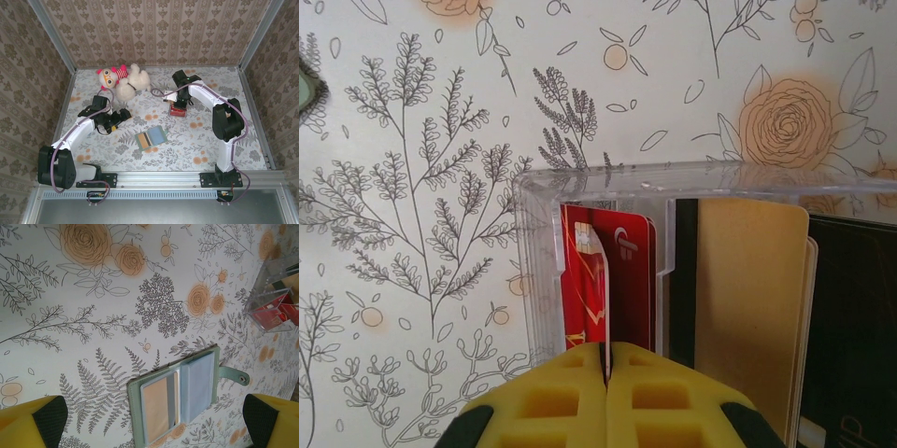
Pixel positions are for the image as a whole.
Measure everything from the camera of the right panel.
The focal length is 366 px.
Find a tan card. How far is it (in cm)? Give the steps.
Position in the image: (752, 298)
Edges: (696, 321), (809, 324)
Apparent span = √((809 - 696)² + (324 - 321)²) = 113 px
Actual span ≈ 3.5 cm
Distance = focal length · actual span / apparent span = 366 · 3.5 / 113 = 11.3 cm
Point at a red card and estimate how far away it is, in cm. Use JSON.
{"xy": [626, 280], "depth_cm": 11.2}
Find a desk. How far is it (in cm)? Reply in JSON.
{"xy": [411, 112], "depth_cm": 13.8}
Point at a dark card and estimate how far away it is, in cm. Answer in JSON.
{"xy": [850, 317], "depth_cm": 10.1}
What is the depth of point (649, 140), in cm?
14.8
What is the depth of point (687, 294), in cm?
12.4
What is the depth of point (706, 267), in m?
0.12
